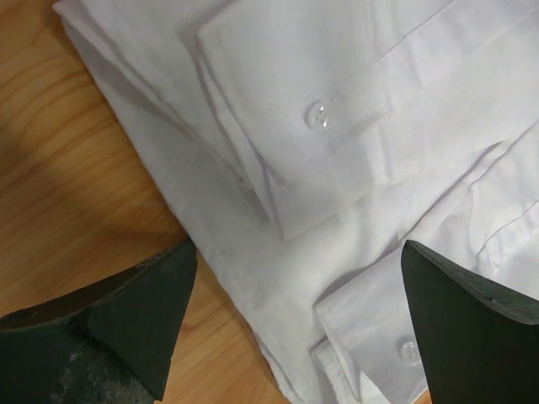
fingertips to the button at (317, 113) ... 54mm
